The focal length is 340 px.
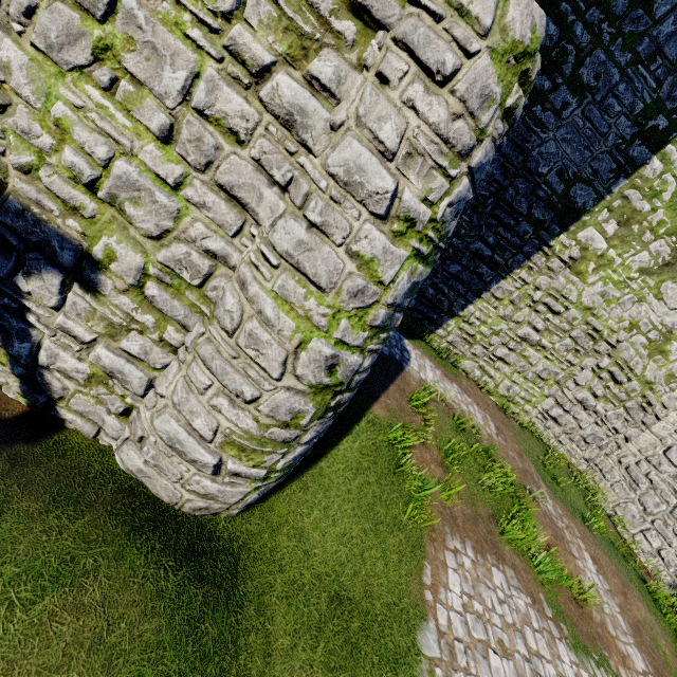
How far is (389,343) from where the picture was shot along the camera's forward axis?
949 centimetres

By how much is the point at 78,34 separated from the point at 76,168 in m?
1.01

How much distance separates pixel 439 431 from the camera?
317 inches

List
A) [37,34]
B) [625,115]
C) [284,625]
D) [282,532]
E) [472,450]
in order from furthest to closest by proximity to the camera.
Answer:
[625,115], [472,450], [282,532], [284,625], [37,34]

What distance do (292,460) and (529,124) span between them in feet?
38.2

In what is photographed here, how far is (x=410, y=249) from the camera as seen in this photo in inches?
120

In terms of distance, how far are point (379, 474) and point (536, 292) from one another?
31.5 ft

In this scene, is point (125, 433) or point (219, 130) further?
point (125, 433)

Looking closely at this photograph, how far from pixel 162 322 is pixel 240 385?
1088mm

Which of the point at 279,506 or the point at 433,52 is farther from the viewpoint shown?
the point at 279,506

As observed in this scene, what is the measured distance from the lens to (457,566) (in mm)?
5637

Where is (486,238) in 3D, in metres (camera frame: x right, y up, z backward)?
(4.84, 3.28, -11.09)

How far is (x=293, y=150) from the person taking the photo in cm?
290

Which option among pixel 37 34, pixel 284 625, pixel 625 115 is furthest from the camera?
pixel 625 115

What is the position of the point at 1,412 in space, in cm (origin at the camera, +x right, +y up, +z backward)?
(-372, -81, -373)

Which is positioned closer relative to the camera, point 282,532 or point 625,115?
point 282,532

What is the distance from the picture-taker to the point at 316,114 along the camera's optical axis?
2787mm

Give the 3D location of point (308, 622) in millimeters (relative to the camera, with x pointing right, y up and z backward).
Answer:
(-339, -3197, -3811)

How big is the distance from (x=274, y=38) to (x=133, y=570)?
4.58m

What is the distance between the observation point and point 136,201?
120 inches

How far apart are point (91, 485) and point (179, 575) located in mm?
1279

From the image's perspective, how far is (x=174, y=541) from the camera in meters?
3.44

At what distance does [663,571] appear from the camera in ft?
36.6
